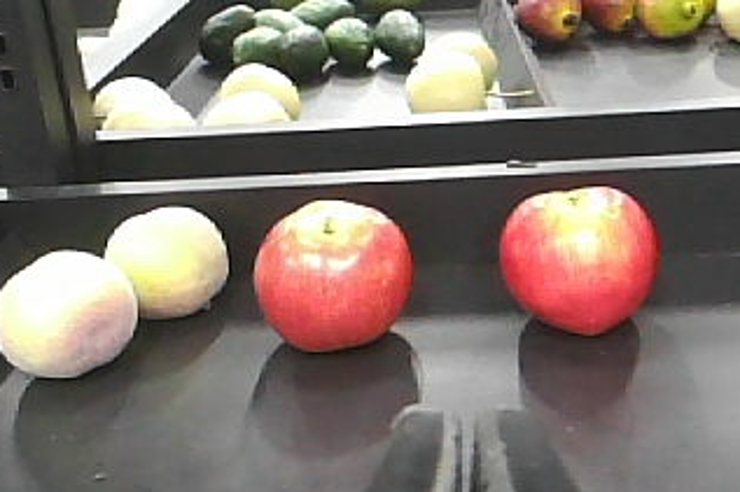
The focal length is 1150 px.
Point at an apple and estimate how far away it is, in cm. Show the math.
Position in the image: (580, 248)
Endpoints: (500, 261), (657, 261)
Size in pixels = 657 - 500 = 157 px
Physical size: about 9.7 cm
Distance from the camera = focal length * physical size / size in pixels = 1150 * 9.7 / 157 = 71.1 cm
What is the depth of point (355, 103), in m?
1.196
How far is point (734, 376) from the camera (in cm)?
66.8
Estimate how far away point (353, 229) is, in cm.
70.6
